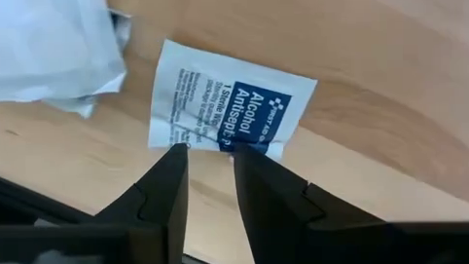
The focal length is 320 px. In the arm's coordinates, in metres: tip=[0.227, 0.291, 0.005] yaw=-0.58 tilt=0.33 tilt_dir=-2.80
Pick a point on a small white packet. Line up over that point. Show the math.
Small white packet: pixel (227, 102)
Spot straight below the gripper: (222, 142)
Offset right in the image ≈ 0.001 m
Offset up in the image ≈ 0.017 m
Image right, in the arm's axes = (cos(yaw), sin(yaw)) = (cos(-0.58), sin(-0.58)) = (0.836, -0.548)
Image up, in the arm's axes = (-sin(yaw), cos(yaw)) = (0.548, 0.836)
Move = offset right × image right + offset up × image up = 0.001 × (0.836, -0.548) + 0.017 × (0.548, 0.836) = (0.010, 0.014) m
Goal = tip + move = (0.227, 0.291) + (0.010, 0.014) = (0.237, 0.305) m
Distance to move = √(0.010² + 0.014²) = 0.017 m
Lined up already (within 0.02 m)? 0.017 < 0.02, so yes
